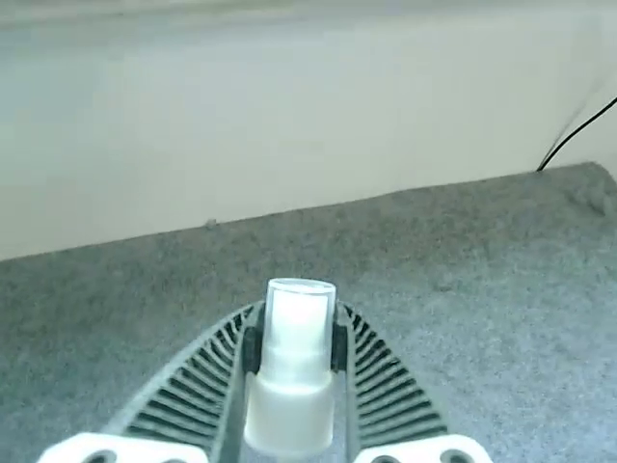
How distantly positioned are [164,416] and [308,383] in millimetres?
44

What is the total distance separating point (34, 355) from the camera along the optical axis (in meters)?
0.399

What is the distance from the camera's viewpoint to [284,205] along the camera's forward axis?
0.478 meters

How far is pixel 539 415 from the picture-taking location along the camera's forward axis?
358 millimetres

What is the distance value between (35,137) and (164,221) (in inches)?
5.52

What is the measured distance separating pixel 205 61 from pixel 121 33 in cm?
5.9

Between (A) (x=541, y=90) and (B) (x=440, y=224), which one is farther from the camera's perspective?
(B) (x=440, y=224)

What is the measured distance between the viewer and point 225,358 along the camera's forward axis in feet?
0.329

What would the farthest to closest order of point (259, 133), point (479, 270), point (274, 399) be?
point (479, 270)
point (259, 133)
point (274, 399)

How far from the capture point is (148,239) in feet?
1.564

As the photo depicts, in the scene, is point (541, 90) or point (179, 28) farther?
point (541, 90)

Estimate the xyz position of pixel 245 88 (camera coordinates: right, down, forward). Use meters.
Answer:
(-0.062, -0.118, 0.358)

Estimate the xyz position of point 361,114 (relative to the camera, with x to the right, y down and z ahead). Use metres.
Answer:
(0.038, -0.109, 0.402)

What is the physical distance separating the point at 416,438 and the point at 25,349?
440 millimetres

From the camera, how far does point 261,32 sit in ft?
1.065

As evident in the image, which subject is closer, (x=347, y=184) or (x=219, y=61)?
(x=219, y=61)

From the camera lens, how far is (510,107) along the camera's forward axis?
43.5cm

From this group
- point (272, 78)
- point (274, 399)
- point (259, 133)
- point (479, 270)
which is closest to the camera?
point (274, 399)

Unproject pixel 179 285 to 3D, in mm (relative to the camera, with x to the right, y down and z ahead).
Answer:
(-143, 54, 442)

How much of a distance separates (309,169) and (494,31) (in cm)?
20.3

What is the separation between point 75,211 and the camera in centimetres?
42.7

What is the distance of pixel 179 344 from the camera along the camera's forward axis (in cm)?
40.2
